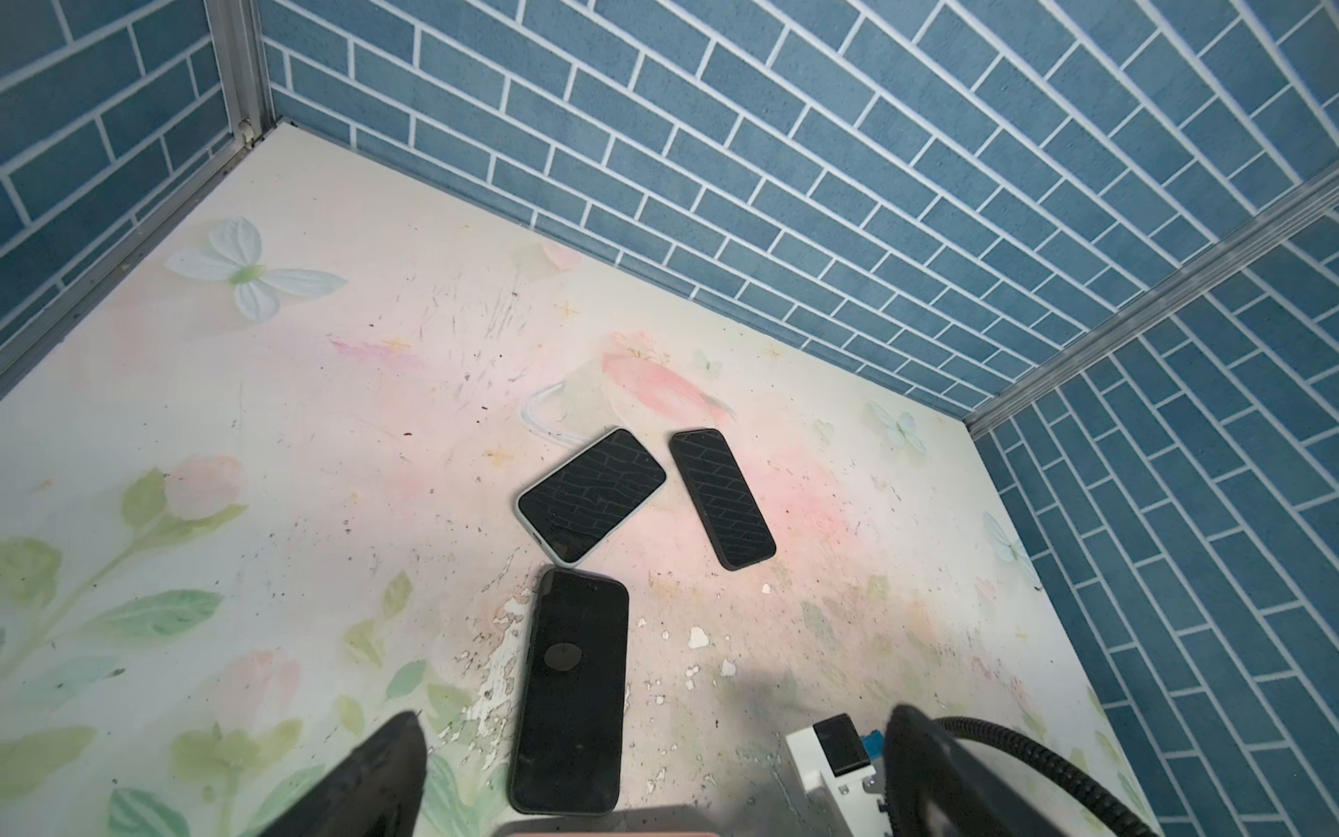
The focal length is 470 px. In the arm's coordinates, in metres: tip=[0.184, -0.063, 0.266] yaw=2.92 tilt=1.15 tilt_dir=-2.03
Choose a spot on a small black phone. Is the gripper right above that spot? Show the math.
Small black phone: pixel (574, 507)
Spot straight below the gripper: (446, 796)
Error right in the picture ≈ 0.057 m
Error up in the picture ≈ 0.193 m
Picture right, in the arm's axes = (cos(yaw), sin(yaw)) = (cos(2.92), sin(2.92)) = (-0.976, 0.220)
Picture up, in the arm's axes = (-sin(yaw), cos(yaw)) = (-0.220, -0.976)
Move = error right × picture right + error up × picture up = 0.057 × (-0.976, 0.220) + 0.193 × (-0.220, -0.976) = (-0.098, -0.176) m
New position = tip + move = (0.184, -0.063) + (-0.098, -0.176) = (0.086, -0.239) m
Distance to move = √((-0.098)² + (-0.176)²) = 0.201 m
Lined up (within 0.02 m)? 0.201 ≥ 0.02, so no
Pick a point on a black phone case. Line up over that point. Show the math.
Black phone case: pixel (681, 437)
Spot straight below the gripper: (446, 796)
Error right in the picture ≈ 0.167 m
Error up in the picture ≈ 0.300 m
Picture right, in the arm's axes = (cos(yaw), sin(yaw)) = (cos(2.92), sin(2.92)) = (-0.976, 0.220)
Picture up, in the arm's axes = (-sin(yaw), cos(yaw)) = (-0.220, -0.976)
Move = error right × picture right + error up × picture up = 0.167 × (-0.976, 0.220) + 0.300 × (-0.220, -0.976) = (-0.229, -0.256) m
New position = tip + move = (0.184, -0.063) + (-0.229, -0.256) = (-0.045, -0.319) m
Distance to move = √((-0.229)² + (-0.256)²) = 0.343 m
Lined up already (within 0.02 m)? 0.343 ≥ 0.02, so no
